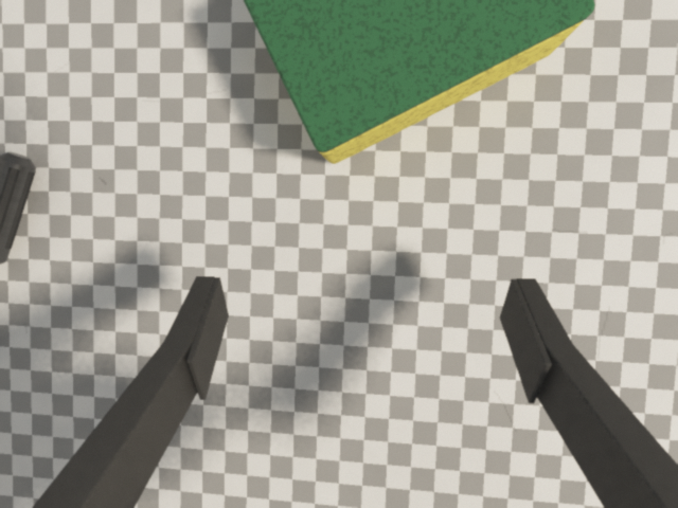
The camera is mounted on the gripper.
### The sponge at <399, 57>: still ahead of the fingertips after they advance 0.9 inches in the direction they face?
Yes.

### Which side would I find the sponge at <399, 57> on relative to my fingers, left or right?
The sponge at <399, 57>? right.

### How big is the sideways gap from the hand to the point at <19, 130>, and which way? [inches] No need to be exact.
Roughly 6 inches left for the point at <19, 130>.

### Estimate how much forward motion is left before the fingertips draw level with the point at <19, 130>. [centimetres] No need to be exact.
Something like 8 centimetres.

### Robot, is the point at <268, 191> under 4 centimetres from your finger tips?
No.

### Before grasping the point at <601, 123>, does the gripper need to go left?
No.

